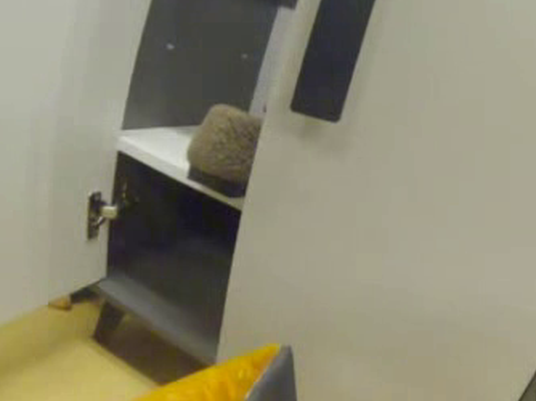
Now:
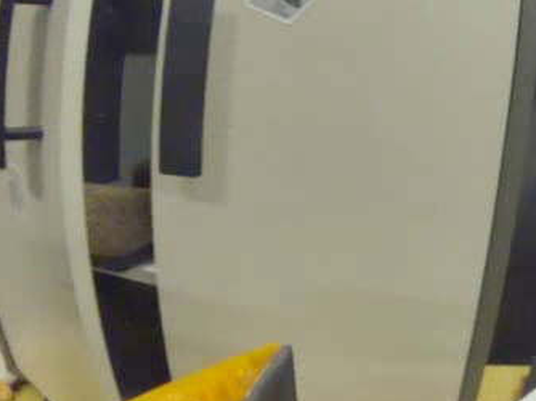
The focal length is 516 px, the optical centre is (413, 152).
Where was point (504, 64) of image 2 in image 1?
out of view
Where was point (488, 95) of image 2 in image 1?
out of view
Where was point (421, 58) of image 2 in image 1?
out of view
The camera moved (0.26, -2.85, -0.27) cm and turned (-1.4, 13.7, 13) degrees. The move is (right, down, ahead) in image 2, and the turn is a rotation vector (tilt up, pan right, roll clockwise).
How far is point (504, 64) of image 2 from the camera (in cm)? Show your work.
Match in image 1: out of view, so can't triangulate
Depth by eye ≈ 34.6 cm
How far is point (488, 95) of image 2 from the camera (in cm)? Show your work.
Match in image 1: out of view, so can't triangulate
Depth by eye ≈ 35.0 cm
